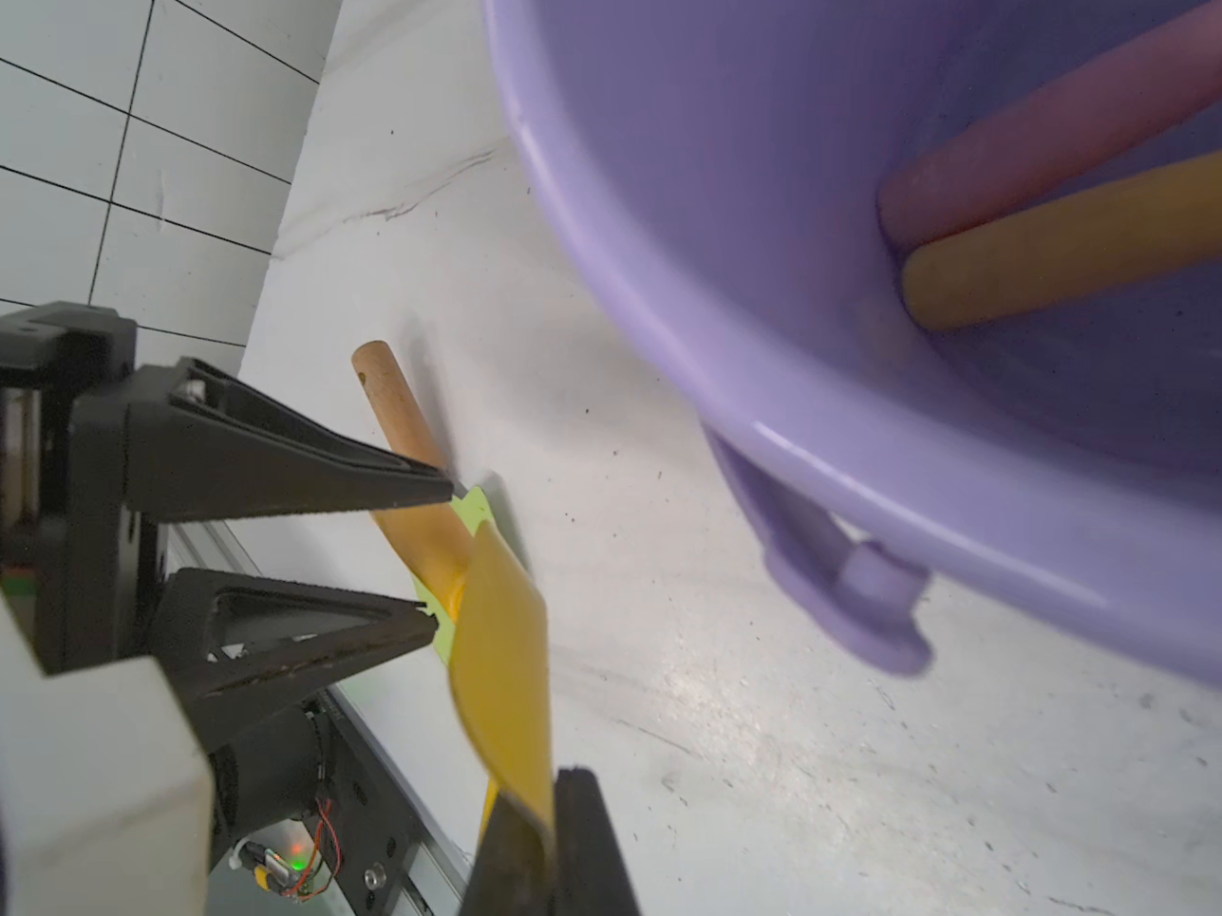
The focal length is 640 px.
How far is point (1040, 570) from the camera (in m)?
0.05
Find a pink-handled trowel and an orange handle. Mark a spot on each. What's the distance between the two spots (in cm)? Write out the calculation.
Pink-handled trowel: at (1140, 70), depth ≈ 14.6 cm
Orange handle: at (1191, 197), depth ≈ 13.4 cm
Offset in the image plane ≈ 3.2 cm
Depth offset = 14.6 - 13.4 = 1.2 cm
Distance = sqrt(offset in the image plane^2 + depth offset^2) = sqrt(3.2^2 + 1.2^2) = 3.4 cm
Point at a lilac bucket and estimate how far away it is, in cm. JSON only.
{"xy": [649, 219], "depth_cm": 7.7}
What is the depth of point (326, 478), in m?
0.15
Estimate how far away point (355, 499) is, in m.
0.15
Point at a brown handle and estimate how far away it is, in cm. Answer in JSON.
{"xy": [391, 406], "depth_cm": 34.3}
